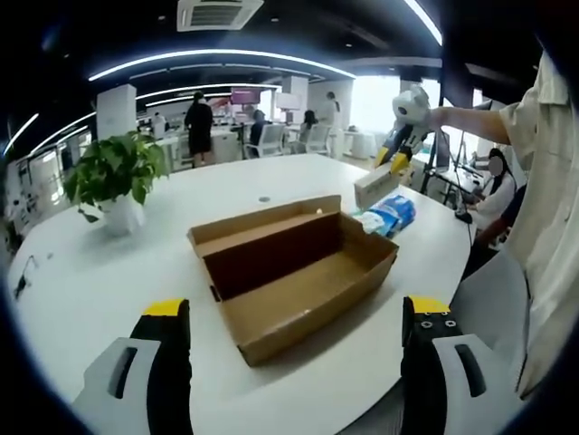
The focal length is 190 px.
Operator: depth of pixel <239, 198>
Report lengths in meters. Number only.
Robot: 0.635
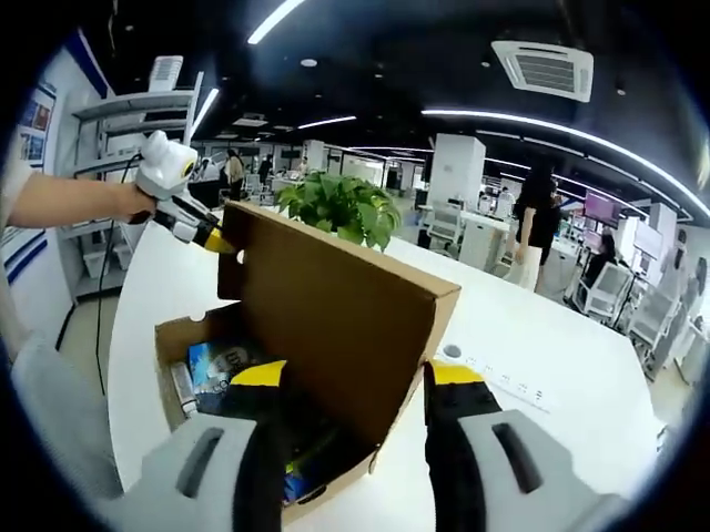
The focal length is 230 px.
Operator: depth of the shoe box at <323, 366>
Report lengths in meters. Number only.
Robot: 0.201
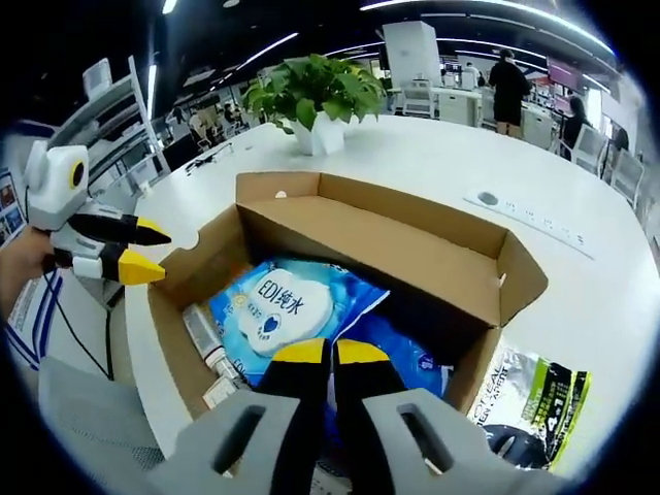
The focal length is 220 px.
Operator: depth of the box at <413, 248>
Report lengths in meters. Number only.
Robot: 0.193
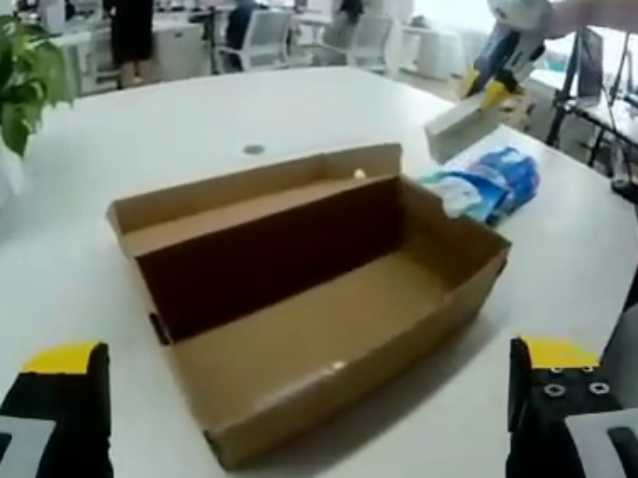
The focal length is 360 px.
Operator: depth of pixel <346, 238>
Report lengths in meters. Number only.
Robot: 0.384
